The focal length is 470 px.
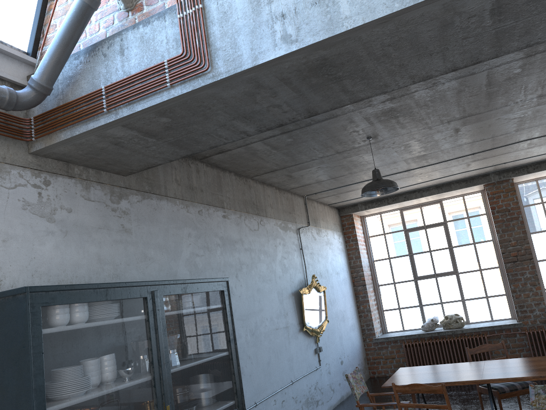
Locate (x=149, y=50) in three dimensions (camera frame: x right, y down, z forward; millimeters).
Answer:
(-874, -1093, 3348)

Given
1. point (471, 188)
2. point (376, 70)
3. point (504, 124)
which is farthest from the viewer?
point (471, 188)

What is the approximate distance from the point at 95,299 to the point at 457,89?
13.6ft

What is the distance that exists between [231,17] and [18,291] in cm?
216

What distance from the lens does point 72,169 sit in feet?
13.7

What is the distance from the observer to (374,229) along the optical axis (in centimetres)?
1171

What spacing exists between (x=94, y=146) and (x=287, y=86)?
5.53 feet

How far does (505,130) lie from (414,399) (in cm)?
402

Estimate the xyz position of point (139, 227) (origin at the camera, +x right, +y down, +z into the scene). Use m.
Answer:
(-1.35, 0.23, 4.79)

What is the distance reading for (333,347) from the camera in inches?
352

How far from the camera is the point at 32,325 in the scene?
2844mm

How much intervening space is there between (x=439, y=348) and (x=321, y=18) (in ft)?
28.6

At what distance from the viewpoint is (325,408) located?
798 cm

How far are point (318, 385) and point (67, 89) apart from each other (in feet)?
20.4

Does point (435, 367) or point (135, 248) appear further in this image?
point (435, 367)

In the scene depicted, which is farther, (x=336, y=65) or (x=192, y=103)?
(x=192, y=103)

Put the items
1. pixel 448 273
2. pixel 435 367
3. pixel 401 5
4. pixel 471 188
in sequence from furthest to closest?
pixel 448 273
pixel 471 188
pixel 435 367
pixel 401 5

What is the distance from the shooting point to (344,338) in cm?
962

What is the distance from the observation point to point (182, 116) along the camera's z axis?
3530 millimetres

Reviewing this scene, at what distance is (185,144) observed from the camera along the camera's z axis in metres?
4.14

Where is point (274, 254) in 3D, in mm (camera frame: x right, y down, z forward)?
(30, 793, 7524)

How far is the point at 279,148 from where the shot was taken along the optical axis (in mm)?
6163

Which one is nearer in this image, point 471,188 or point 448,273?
point 471,188
